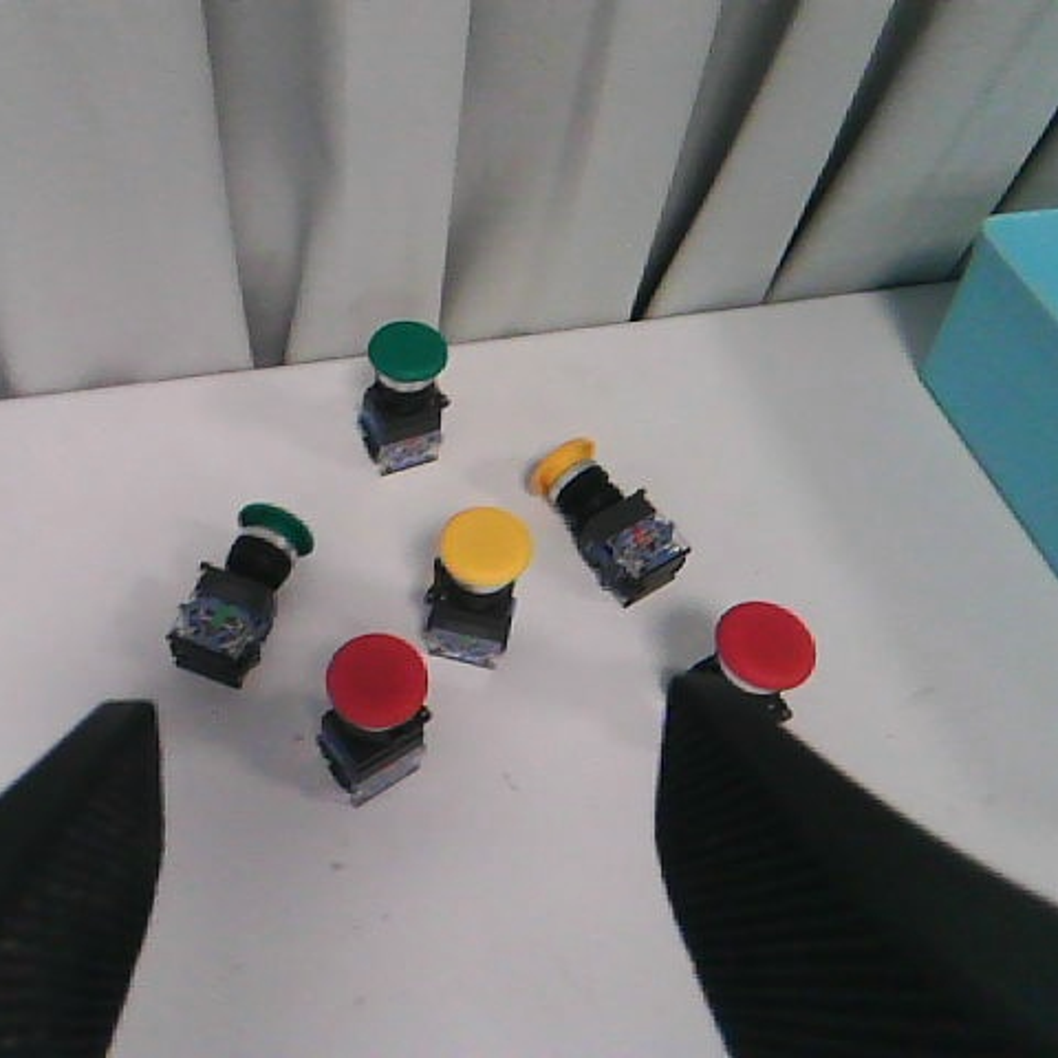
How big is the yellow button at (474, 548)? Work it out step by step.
True size ≈ 3.7 cm
Opposite edges: (439, 548), (532, 548)
Apparent size = 532 − 439 = 93 px
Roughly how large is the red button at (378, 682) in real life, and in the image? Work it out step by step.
True size ≈ 3.7 cm
Opposite edges: (327, 682), (426, 682)
Apparent size = 426 − 327 = 99 px
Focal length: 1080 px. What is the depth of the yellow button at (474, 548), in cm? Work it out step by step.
Distance from the camera = focal length × true size ÷ apparent size = 1080 × 3.7 ÷ 93 = 43.0 cm
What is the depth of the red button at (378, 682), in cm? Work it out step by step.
Distance from the camera = focal length × true size ÷ apparent size = 1080 × 3.7 ÷ 99 = 40.4 cm
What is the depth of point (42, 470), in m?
0.538
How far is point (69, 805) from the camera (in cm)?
8.9
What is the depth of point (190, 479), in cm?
54.0
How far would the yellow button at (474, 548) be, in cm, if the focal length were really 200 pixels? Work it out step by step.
Distance from the camera = focal length × true size ÷ apparent size = 200 × 3.7 ÷ 93 = 8.0 cm
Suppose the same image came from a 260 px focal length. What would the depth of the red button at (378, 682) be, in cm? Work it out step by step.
Distance from the camera = focal length × true size ÷ apparent size = 260 × 3.7 ÷ 99 = 9.7 cm
